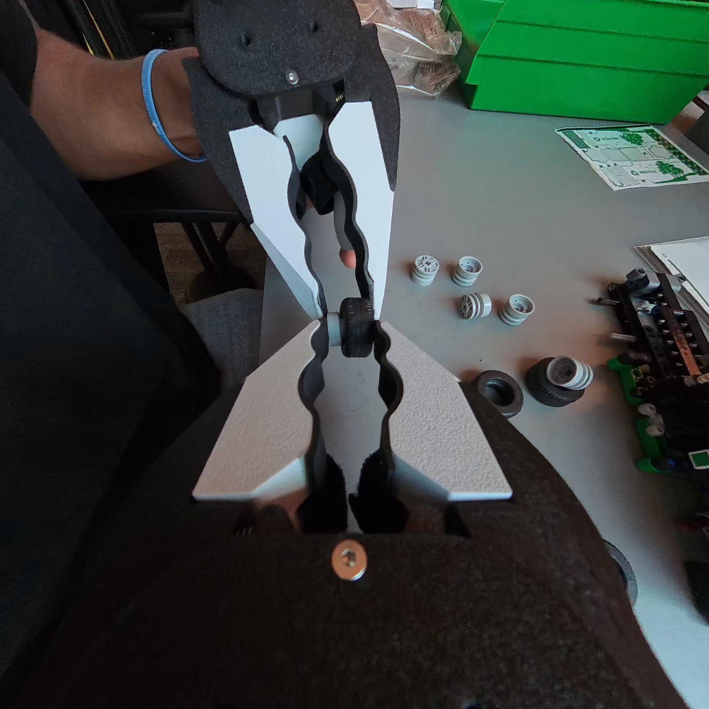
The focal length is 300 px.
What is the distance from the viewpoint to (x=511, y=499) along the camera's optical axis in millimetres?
62

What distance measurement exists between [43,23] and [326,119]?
42.44 inches

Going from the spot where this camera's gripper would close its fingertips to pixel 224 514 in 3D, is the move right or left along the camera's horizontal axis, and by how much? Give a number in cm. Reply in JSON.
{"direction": "left", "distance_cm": 2.5}

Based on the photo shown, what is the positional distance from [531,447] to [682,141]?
1.795 ft

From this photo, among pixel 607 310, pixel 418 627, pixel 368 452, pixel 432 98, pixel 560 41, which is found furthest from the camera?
pixel 432 98

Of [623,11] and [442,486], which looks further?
[623,11]

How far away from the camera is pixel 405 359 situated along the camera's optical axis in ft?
0.345

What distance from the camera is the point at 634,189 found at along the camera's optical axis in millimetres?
310

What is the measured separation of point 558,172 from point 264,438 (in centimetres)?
39.9

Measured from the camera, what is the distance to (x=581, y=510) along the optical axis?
0.061 m

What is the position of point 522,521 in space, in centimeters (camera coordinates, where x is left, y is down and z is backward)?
(-3.3, 3.3, -5.9)

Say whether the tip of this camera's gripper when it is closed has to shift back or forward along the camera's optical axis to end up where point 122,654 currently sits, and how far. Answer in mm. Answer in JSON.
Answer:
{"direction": "back", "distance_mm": 112}

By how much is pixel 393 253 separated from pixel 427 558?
0.224 m

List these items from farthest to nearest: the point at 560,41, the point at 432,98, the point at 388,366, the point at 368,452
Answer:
the point at 432,98 > the point at 560,41 > the point at 368,452 > the point at 388,366

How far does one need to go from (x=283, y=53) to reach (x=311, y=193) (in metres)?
0.055

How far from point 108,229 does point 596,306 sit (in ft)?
1.277

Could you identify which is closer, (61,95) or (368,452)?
(368,452)

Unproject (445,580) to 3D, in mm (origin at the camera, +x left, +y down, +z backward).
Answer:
(-14, 36, -47)

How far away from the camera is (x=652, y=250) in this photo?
25.5cm

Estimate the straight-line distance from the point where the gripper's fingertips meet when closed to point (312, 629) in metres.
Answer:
0.123

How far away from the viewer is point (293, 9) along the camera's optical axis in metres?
0.129

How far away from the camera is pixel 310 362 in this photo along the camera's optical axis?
103 millimetres

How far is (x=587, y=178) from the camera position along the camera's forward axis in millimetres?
312

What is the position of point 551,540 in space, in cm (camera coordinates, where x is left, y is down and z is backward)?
(-3.7, 3.5, -5.6)

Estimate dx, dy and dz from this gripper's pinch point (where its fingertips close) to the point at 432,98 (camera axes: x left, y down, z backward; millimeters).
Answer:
(-98, -304, -218)

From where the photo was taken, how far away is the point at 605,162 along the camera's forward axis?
0.329m

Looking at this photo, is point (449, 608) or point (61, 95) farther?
point (61, 95)
